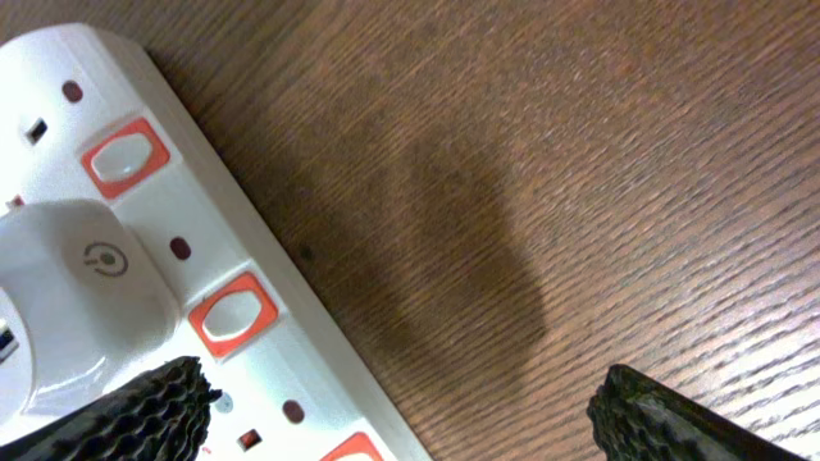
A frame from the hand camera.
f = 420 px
> what's the in-plane offset to the orange-framed switch at (231, 314) from the tool tip's line
Answer in m. Digits only. Count left and up as positive.
(+0.048, +0.002)
> How much reach is still needed along the approach axis to get level with the orange-framed switch at (231, 314), in m? Digits only.
0.022
> State the distance between the gripper fingertips and the white adapter at (77, 282). Answer in m. Digits only.
0.074
